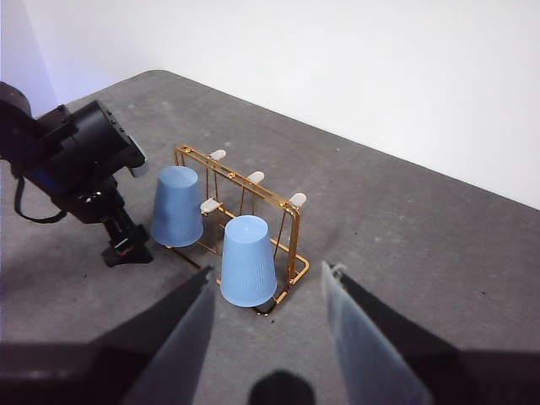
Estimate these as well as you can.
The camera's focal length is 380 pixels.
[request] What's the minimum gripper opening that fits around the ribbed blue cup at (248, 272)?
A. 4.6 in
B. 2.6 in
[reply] B
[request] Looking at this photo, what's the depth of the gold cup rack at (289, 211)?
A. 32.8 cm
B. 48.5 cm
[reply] B
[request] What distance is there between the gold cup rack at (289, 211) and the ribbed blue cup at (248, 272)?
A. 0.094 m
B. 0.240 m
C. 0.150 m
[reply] A
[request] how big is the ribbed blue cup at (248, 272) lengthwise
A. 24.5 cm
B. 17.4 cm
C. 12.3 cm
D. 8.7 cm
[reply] C
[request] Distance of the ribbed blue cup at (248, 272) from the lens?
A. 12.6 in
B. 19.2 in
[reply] B
